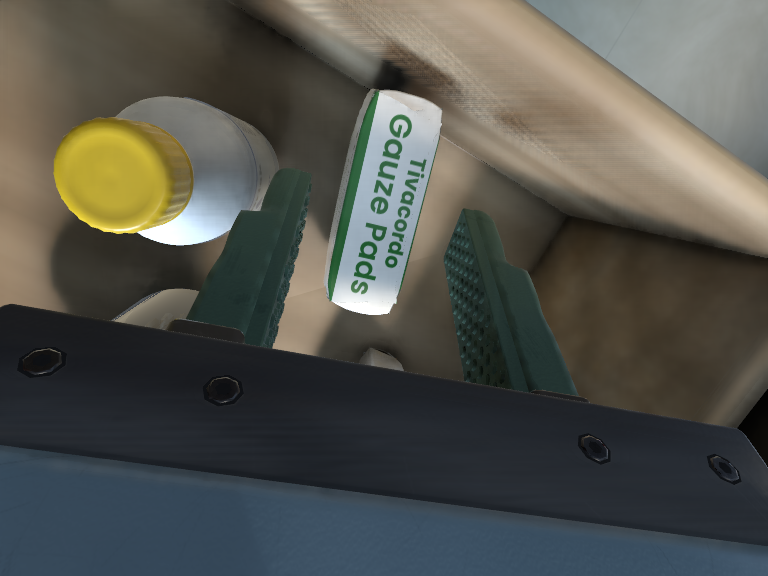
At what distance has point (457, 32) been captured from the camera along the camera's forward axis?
0.11 metres

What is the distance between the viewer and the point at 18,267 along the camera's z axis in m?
0.24

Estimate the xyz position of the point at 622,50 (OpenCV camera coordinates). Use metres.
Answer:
(0.347, -0.346, 0.694)

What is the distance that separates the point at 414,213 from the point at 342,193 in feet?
0.13

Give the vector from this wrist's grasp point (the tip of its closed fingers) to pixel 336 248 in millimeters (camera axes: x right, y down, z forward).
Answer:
(-14, 10, 1)

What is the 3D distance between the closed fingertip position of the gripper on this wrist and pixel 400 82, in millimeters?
71

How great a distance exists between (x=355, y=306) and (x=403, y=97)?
67 mm

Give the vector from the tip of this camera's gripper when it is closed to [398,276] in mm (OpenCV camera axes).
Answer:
(6, 18, 6)

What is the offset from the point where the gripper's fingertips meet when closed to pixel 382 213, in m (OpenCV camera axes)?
(0.000, -0.001, -0.001)

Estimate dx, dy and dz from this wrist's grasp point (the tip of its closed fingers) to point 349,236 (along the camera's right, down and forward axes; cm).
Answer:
(-1.0, 0.6, 0.0)

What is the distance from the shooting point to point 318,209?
0.824 ft

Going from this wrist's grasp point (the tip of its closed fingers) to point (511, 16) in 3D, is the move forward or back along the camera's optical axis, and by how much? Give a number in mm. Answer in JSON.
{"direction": "back", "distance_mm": 49}

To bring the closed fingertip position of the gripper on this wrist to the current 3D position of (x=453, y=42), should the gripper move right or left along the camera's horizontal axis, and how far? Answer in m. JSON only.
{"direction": "right", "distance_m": 0.018}

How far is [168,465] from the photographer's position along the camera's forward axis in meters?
0.05

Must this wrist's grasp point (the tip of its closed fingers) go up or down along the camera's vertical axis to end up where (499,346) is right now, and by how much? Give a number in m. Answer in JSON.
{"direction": "down", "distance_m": 0.035}

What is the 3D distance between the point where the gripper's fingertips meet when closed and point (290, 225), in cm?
4.2

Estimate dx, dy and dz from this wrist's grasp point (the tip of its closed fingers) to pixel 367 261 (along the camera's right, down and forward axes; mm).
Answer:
(-5, 14, 3)

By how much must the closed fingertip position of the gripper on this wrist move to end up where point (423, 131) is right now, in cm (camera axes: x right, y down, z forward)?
(1.3, -2.6, -0.6)

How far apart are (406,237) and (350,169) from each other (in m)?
0.03

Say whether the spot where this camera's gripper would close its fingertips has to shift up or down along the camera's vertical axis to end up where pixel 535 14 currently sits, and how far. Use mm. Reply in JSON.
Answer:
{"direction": "up", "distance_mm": 38}
